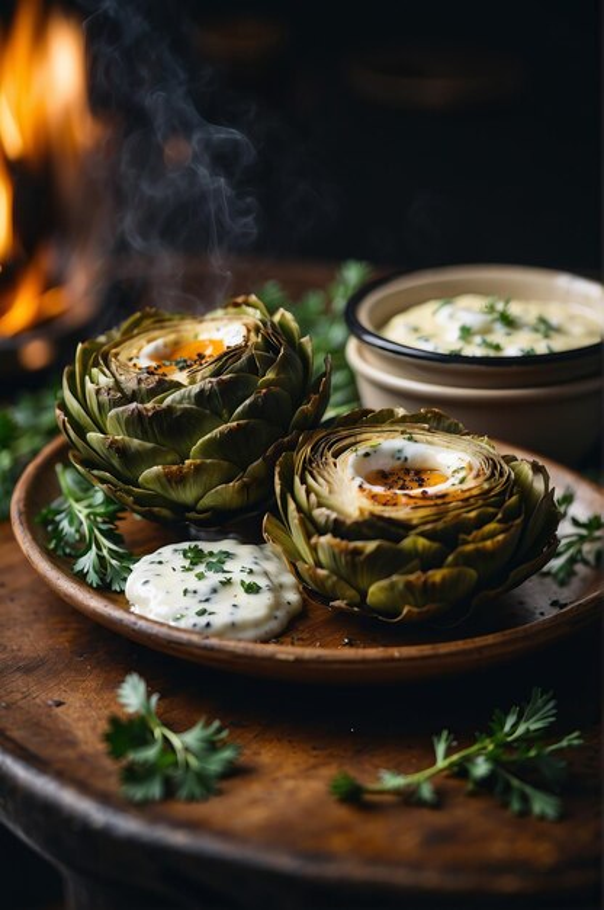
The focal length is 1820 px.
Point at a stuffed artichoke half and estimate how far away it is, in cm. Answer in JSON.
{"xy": [410, 515], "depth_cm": 62.3}
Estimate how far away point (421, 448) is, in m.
0.669
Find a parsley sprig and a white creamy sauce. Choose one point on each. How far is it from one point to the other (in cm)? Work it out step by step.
Parsley sprig: at (488, 765), depth: about 59.1 cm
White creamy sauce: at (217, 589), depth: about 64.9 cm
Offset in the image plane: about 10.5 cm
Depth offset = 64.9 - 59.1 = 5.8 cm
Distance = sqrt(offset in the image plane^2 + depth offset^2) = sqrt(10.5^2 + 5.8^2) = 12.0 cm
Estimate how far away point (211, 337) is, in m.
0.727
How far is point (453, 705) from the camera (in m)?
0.637
